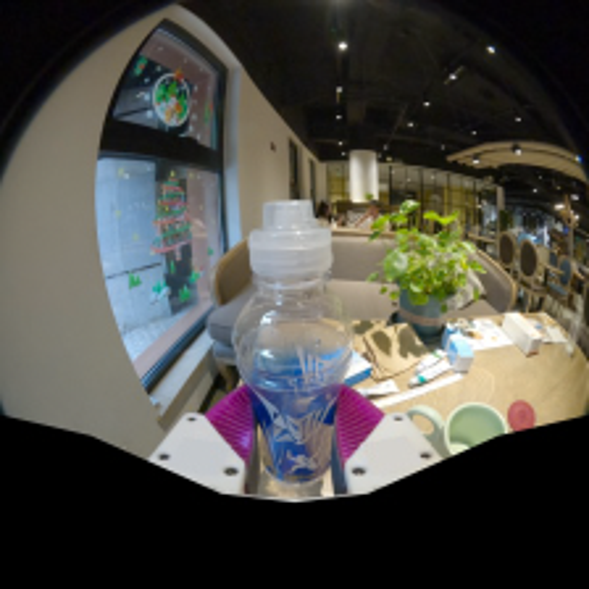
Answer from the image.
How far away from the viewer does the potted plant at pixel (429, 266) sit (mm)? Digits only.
387

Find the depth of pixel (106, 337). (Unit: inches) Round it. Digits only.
19

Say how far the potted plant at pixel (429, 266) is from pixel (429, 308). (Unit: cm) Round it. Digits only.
10

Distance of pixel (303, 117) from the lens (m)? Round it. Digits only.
3.74

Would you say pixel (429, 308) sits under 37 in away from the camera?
Yes.

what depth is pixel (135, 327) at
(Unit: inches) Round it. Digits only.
32

